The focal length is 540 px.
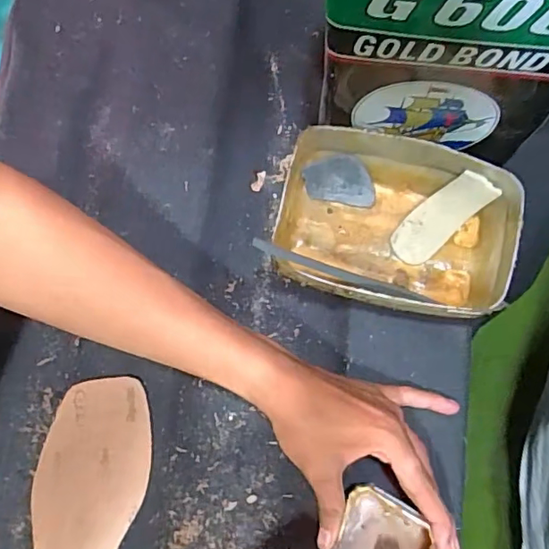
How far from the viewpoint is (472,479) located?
0.953 metres

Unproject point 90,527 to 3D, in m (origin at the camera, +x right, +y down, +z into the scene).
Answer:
(-0.142, 0.196, 0.419)

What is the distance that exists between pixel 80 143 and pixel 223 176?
0.137 metres

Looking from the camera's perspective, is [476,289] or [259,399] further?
[476,289]

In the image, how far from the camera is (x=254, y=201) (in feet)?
1.683

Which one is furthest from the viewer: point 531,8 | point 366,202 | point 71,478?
point 366,202

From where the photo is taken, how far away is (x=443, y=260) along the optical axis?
1.540 feet

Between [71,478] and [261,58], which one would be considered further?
[261,58]

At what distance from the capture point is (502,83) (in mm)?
441

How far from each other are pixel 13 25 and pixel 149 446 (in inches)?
16.61

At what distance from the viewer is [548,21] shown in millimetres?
286

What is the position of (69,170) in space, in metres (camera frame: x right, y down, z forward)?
(-0.189, -0.096, 0.497)

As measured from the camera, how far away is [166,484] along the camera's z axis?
437 millimetres

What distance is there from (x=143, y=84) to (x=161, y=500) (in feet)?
1.216

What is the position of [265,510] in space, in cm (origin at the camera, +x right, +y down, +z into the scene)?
(-0.8, 19.7, 45.3)

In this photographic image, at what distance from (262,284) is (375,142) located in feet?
0.532

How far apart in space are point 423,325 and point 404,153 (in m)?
0.145

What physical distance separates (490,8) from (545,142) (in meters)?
0.331

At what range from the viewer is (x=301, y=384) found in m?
0.381

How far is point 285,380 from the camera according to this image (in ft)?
1.244

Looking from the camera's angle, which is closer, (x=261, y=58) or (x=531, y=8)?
(x=531, y=8)

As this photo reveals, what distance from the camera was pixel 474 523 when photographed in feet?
3.049

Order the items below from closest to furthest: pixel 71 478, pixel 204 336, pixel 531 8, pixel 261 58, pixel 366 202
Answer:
pixel 531 8
pixel 204 336
pixel 71 478
pixel 366 202
pixel 261 58
